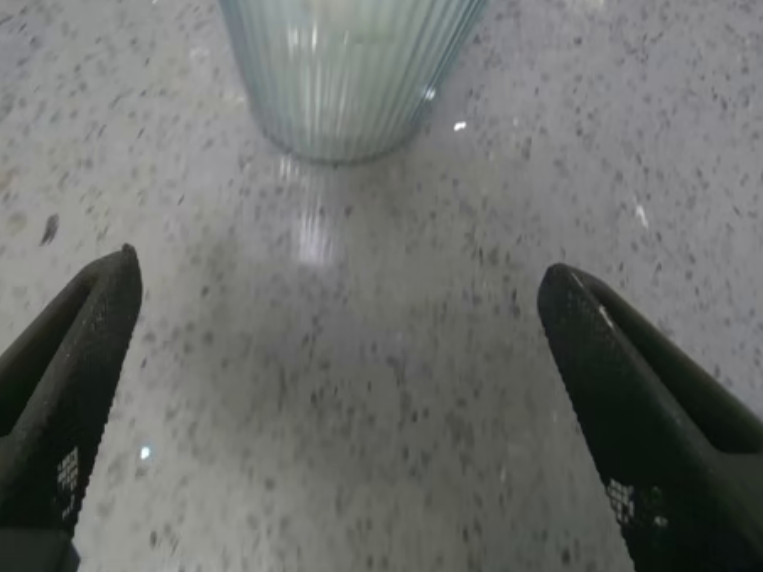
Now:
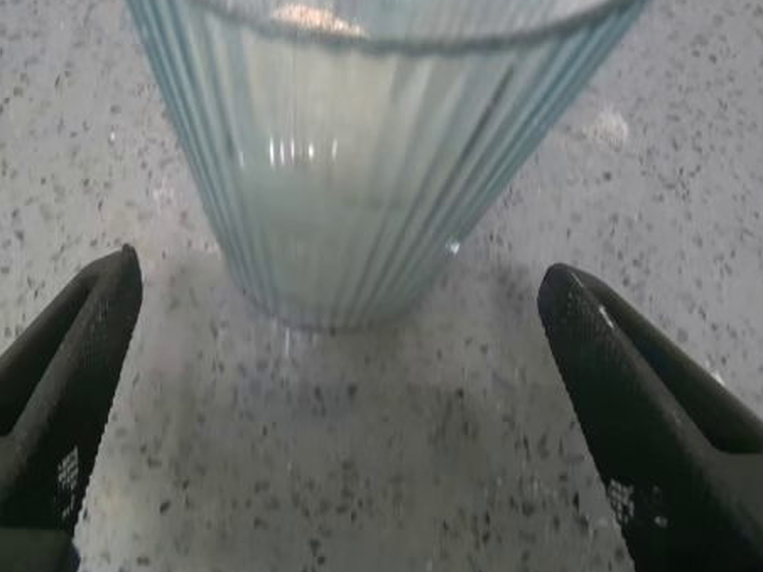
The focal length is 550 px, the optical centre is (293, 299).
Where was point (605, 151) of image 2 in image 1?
[580, 18]
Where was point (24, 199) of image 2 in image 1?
[84, 56]
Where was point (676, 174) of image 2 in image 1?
[639, 40]
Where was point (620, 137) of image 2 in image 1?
[595, 6]
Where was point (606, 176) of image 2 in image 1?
[577, 41]
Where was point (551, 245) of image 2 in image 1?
[521, 101]
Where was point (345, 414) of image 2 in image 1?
[342, 228]
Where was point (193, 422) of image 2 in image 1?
[226, 232]
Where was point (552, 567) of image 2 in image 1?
[491, 339]
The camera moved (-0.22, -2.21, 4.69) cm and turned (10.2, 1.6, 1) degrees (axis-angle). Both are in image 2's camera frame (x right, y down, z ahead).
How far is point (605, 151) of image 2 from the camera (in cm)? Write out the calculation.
In image 1: (580, 18)
Lens distortion: small
Corrected for the turn = (580, 18) rotated by (-10.2, -1.6, -1) degrees = (538, 131)
Disparity in x = 538 − 605 = -67 px
Pixels from centre = 538 − 293 = 245 px
Depth = (focal length × move right − pixels from centre × move ahead) / disparity = (550 × (-0.22) − 245 × 4.69) / (-67) = (-121 − 1149.05) / (-67) = -1270.05 / (-67) = 19.0 cm
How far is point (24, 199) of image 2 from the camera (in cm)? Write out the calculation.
In image 1: (84, 56)
Lens distortion: small
Corrected for the turn = (84, 56) rotated by (-10.2, -1.6, -1) degrees = (76, 167)
Disparity in x = 76 − 24 = 52 px
Pixels from centre = 76 − 293 = -217 px
Depth = (focal length × move right − pixels from centre × move ahead) / disparity = (550 × (-0.22) − (-217) × 4.69) / 52 = (-121 − (-1017.73)) / 52 = 896.73 / 52 = 17.2 cm
